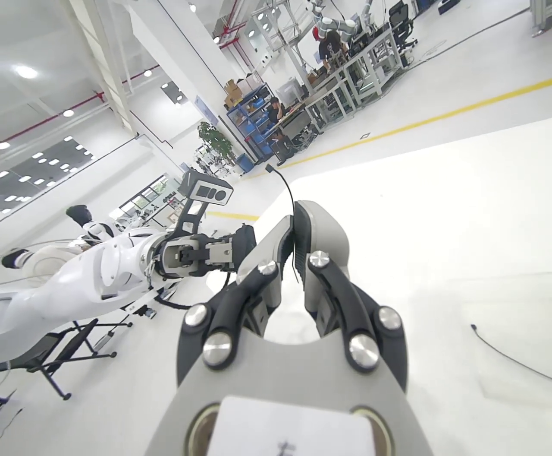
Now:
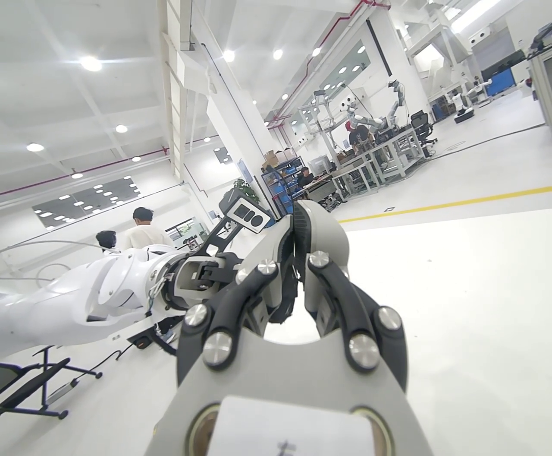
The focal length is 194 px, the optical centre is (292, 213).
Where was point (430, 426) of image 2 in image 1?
hidden
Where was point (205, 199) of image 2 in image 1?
[172, 151]
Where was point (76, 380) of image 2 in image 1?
[111, 331]
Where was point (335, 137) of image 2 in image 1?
[303, 51]
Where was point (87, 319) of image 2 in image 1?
[101, 298]
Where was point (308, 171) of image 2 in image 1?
[278, 101]
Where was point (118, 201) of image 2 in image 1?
[72, 169]
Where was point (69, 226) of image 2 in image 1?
[28, 205]
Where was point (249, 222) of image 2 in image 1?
[213, 198]
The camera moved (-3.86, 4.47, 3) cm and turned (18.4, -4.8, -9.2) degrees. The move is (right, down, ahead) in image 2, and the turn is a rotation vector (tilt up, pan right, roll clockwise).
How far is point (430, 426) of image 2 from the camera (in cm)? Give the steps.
Same point in image 1: hidden, so can't triangulate
Depth by eye ≈ 18.6 cm
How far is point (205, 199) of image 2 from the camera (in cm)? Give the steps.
Same point in image 1: (172, 151)
Lens distortion: small
Without the rotation = (172, 151) rotated by (-18.4, 4.8, 9.2) degrees = (205, 201)
Shift in y = 201 - 199 = 2 px, too small to triangulate
Depth by eye ≈ 707.2 cm
